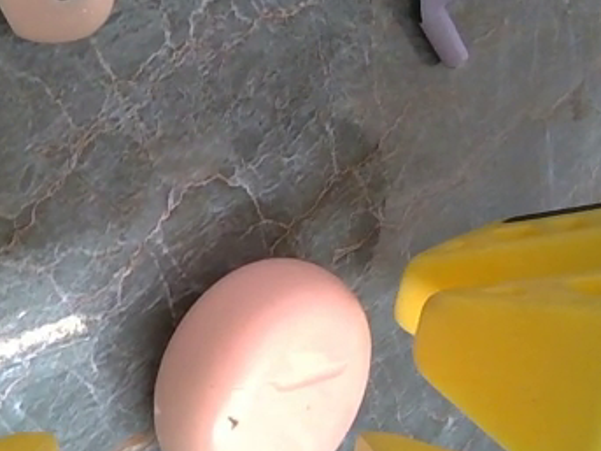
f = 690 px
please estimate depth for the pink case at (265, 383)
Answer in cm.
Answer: 12.3
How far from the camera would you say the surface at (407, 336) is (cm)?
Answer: 19.6
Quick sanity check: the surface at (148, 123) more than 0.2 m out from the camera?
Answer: no
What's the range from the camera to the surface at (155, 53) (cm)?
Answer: 11.2
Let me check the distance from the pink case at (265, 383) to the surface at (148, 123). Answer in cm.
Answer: 5.0
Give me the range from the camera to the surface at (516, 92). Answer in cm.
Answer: 20.5
